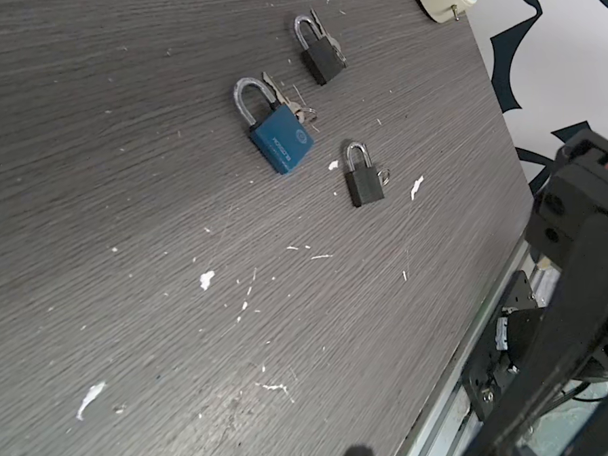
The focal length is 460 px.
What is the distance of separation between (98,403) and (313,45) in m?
0.265

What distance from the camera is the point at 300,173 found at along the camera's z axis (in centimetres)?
35.3

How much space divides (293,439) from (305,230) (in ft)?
0.429

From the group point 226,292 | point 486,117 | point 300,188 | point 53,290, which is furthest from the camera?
point 486,117

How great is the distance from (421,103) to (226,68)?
0.771 ft

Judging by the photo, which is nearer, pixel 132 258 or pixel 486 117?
pixel 132 258

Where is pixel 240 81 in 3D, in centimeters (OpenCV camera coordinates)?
(-3.8, -9.2, 32.4)

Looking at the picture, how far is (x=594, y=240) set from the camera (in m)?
0.113

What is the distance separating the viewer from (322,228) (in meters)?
0.356

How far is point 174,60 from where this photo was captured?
305mm

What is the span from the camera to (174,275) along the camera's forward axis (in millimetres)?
280

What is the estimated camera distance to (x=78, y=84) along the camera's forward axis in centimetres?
27.0

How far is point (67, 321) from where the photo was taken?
0.247 meters

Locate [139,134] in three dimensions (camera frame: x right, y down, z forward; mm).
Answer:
(-85, -49, 283)

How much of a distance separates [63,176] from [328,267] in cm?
16.9

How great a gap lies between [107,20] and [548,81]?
0.588 meters

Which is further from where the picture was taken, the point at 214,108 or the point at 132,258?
the point at 214,108

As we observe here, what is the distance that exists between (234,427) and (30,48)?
20.9cm

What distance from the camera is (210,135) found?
1.020 ft

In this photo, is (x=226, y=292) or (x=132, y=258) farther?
(x=226, y=292)

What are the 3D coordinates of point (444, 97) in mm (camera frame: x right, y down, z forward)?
(167, -147, 517)

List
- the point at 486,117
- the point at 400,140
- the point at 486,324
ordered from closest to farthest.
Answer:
the point at 400,140, the point at 486,324, the point at 486,117

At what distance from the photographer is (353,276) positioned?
1.203 feet
